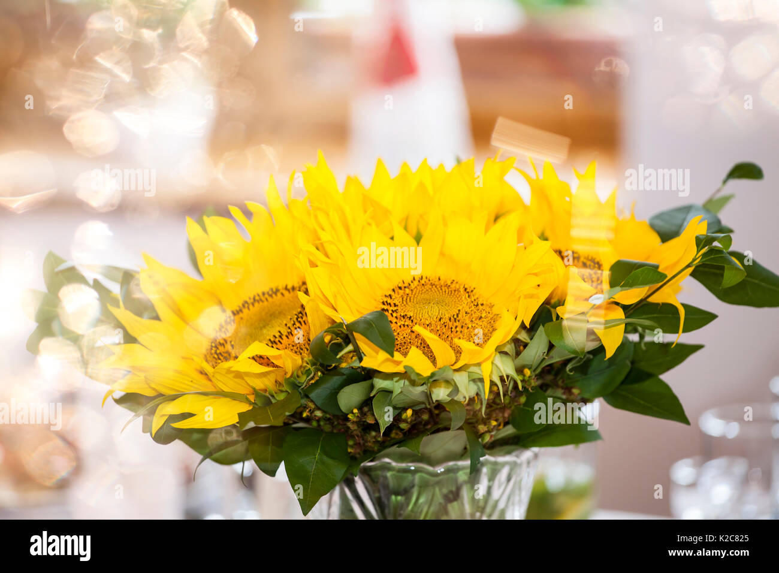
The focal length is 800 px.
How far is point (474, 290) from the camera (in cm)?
44.5
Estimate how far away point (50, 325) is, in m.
0.480
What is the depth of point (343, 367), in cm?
42.0
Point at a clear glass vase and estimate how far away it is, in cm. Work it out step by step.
Location: (434, 489)
Endpoints: (317, 503), (532, 482)
Span in pixels = √((532 - 317)² + (503 - 482)²) = 216 px
Real span ≈ 12.9 cm
Distance = focal length · real span / span in pixels = 800 · 12.9 / 216 = 47.8 cm
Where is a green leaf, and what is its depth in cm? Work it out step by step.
Location: (314, 464)
Endpoints: (304, 515), (321, 432)
Span in pixels = √((321 - 304)² + (515 - 432)²) = 85 px
Real span ≈ 4.5 cm
Distance = focal length · real span / span in pixels = 800 · 4.5 / 85 = 42.4 cm
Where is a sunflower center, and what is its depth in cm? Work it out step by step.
Location: (438, 314)
Endpoints: (382, 308), (497, 320)
Span in pixels = √((497 - 382)² + (320 - 308)²) = 116 px
Real span ≈ 6.3 cm
Distance = focal length · real span / span in pixels = 800 · 6.3 / 116 = 43.4 cm
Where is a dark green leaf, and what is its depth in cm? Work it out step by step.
Location: (672, 316)
Endpoints: (631, 313), (716, 317)
Span in pixels = √((716 - 631)² + (317 - 313)²) = 85 px
Real span ≈ 4.9 cm
Distance = focal length · real span / span in pixels = 800 · 4.9 / 85 = 46.1 cm
